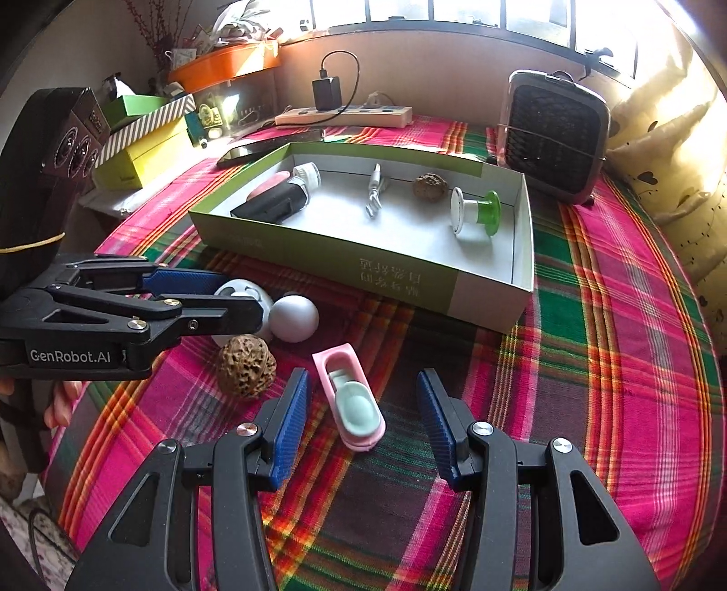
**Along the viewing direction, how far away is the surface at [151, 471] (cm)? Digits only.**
5.0

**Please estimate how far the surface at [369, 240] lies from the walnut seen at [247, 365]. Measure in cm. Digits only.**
12.2

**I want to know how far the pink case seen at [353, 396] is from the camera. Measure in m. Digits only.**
0.104

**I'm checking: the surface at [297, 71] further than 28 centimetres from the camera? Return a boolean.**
True

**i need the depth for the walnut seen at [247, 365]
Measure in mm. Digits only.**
113

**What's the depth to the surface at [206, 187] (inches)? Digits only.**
11.8

